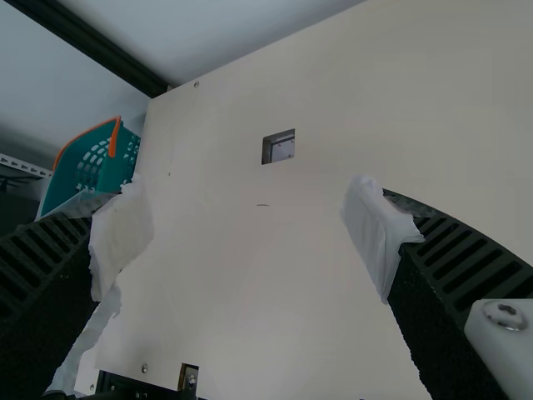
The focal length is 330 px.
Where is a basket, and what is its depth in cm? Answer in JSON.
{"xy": [69, 178], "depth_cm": 85.7}
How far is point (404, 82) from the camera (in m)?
0.44
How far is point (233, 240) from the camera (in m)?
0.53
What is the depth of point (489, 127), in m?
0.37
